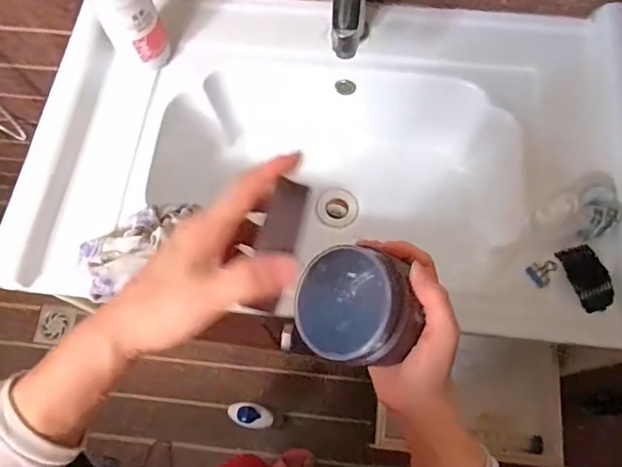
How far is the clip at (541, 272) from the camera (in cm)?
56.7
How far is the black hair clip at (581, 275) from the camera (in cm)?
56.2
